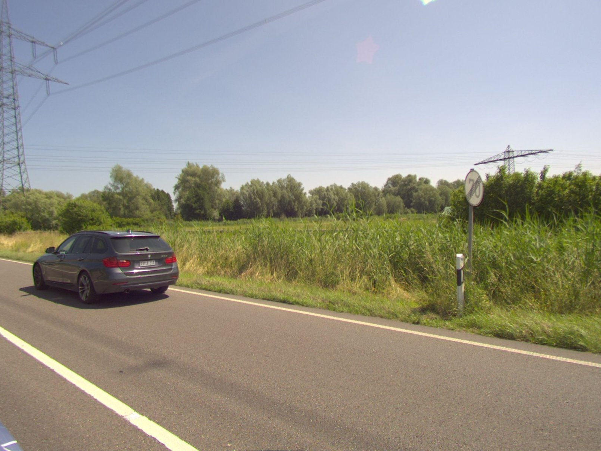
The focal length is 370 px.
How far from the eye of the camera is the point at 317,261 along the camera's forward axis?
1001cm

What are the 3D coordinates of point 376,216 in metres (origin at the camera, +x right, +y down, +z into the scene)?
(2.08, -0.24, 10.56)

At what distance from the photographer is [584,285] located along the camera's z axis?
22.3 ft

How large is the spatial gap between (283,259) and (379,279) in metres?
3.64

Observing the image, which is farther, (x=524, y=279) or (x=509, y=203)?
(x=509, y=203)

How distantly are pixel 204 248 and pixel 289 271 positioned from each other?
14.2ft

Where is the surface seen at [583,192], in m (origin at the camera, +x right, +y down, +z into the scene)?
(9.30, -1.06, 13.01)

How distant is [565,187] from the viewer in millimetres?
13527

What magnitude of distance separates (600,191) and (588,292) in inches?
320

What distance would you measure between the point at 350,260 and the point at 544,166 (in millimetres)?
8644

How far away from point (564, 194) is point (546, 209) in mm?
716

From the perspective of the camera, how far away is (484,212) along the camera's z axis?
14695 millimetres

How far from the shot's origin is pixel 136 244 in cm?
627

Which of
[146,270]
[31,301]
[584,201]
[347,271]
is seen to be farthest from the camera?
[584,201]

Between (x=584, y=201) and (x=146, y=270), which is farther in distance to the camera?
(x=584, y=201)

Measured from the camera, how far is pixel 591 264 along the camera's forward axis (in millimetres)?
7361

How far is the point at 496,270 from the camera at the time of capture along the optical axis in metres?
8.33

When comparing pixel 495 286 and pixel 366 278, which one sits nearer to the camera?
pixel 495 286

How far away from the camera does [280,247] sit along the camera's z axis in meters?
11.1

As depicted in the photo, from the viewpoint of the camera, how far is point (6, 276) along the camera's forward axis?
11.7 meters

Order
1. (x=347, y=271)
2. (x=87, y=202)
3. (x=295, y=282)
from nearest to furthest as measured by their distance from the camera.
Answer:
(x=347, y=271) < (x=295, y=282) < (x=87, y=202)

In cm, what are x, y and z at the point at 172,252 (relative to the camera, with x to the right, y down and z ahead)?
(-224, 46, 643)

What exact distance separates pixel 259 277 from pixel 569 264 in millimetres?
6938
